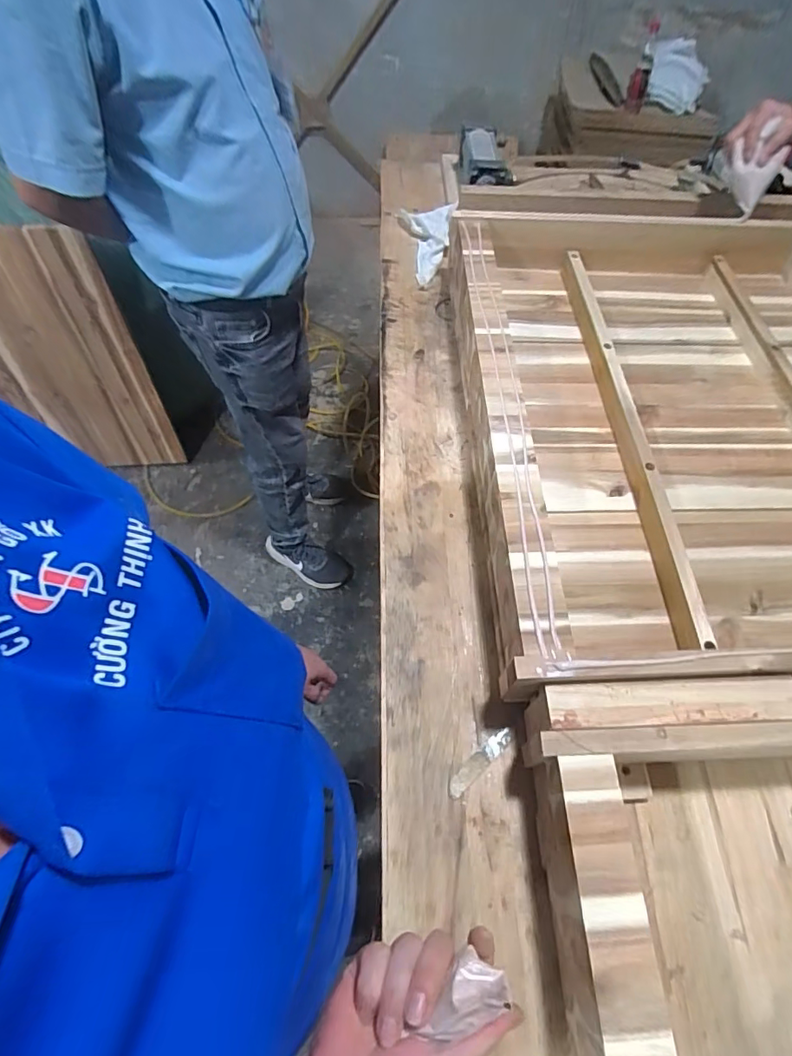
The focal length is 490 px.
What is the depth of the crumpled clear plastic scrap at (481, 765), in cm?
52.3
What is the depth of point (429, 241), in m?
0.976
